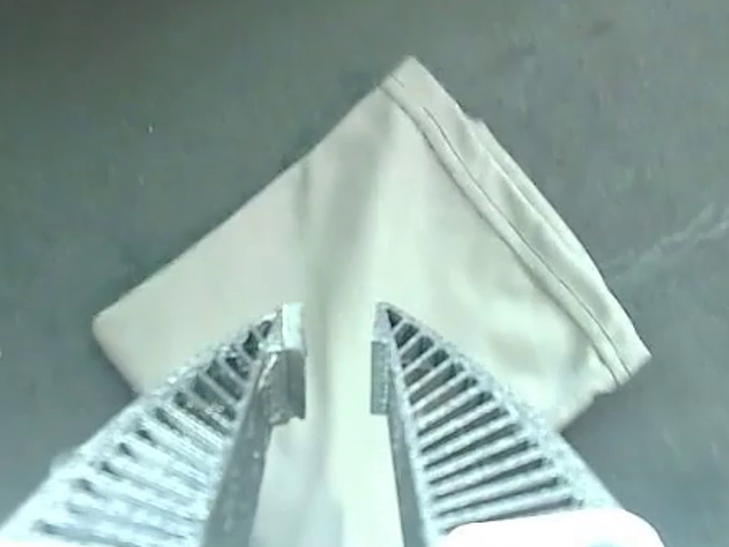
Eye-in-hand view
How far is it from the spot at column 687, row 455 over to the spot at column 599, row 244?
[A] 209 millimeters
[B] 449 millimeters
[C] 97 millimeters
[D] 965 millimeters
C

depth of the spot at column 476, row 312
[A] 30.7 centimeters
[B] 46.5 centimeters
A

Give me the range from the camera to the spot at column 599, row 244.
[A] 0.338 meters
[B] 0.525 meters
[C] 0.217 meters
A

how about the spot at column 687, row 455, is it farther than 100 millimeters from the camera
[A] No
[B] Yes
B

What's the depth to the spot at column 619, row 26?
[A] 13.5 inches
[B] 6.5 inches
A

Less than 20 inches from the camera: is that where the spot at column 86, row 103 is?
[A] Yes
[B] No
A

